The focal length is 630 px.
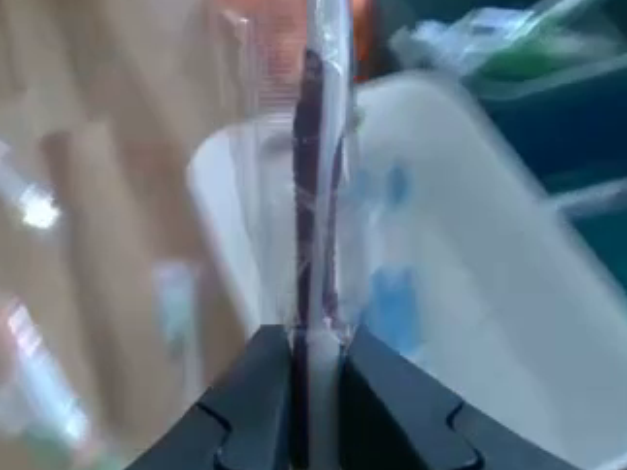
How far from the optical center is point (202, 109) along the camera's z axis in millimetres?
408

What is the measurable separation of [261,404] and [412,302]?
10.07 inches

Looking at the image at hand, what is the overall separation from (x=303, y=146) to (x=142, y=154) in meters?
0.312

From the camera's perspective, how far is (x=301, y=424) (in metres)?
0.087

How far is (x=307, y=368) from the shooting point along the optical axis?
0.287 ft

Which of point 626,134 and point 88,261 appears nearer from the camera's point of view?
point 88,261

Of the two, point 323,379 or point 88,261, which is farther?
point 88,261

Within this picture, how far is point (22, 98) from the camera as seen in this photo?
0.402m

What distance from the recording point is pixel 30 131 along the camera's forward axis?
38.7 cm

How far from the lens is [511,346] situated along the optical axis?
1.051ft

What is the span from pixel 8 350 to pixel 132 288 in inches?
2.76

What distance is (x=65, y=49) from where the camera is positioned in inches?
16.91

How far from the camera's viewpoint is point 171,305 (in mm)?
330

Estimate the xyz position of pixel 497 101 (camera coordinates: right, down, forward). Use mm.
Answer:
(91, -67, 325)

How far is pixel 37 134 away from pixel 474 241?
271mm

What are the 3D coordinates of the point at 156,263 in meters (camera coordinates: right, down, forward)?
(-0.088, 0.016, 0.343)

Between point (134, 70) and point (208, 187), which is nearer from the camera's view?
point (208, 187)
